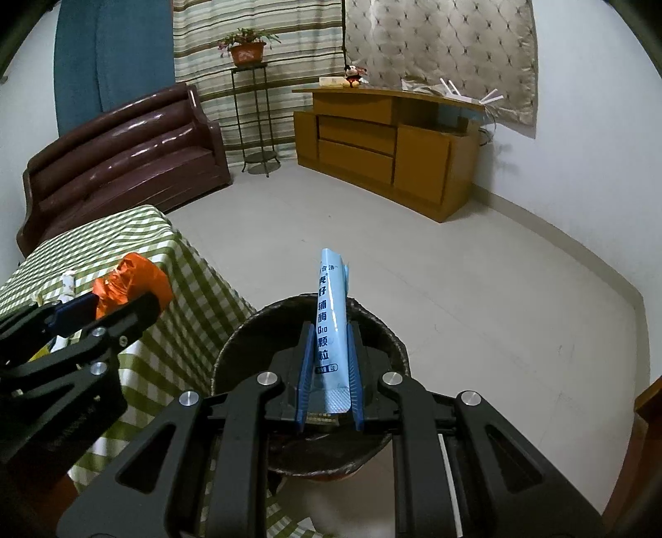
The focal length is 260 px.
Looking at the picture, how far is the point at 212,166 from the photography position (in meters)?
1.590

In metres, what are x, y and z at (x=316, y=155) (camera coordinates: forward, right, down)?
(1.727, -0.107, -0.809)

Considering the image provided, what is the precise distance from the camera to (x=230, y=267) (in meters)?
1.074

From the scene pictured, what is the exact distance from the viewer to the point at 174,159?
1481 millimetres

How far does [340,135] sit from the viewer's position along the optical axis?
4.794 feet

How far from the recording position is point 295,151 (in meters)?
2.019

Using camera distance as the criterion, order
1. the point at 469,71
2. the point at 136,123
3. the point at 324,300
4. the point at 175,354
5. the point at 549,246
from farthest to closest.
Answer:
the point at 136,123
the point at 549,246
the point at 469,71
the point at 175,354
the point at 324,300

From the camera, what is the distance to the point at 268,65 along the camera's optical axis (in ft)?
5.060

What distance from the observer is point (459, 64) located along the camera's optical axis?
996 mm

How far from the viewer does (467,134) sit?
1.054 metres

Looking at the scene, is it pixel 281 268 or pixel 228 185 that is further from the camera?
pixel 228 185

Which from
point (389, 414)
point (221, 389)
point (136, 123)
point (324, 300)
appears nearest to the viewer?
point (389, 414)

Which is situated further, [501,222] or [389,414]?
[501,222]

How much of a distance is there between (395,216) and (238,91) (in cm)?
155.9

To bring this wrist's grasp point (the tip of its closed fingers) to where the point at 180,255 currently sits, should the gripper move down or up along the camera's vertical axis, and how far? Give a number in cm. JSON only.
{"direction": "up", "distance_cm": 4.9}

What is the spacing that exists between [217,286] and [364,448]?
26.4 centimetres

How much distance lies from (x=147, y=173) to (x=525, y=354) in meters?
2.292

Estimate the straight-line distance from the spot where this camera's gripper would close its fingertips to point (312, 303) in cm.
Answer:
17.7

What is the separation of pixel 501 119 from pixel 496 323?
113.6 cm

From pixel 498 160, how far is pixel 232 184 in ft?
6.076

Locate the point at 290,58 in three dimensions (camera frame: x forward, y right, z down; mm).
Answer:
(1547, -332, -1692)

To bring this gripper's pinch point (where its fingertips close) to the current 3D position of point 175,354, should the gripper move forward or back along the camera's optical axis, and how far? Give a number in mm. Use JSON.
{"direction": "forward", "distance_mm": 81}

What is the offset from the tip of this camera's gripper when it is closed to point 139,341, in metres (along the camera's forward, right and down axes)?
(0.018, -0.147, 0.020)

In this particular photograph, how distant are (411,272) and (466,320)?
30.6 centimetres

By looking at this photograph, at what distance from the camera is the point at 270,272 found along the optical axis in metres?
1.040

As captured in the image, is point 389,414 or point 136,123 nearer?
point 389,414

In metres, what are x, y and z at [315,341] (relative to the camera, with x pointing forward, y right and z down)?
(0.103, -0.007, 0.031)
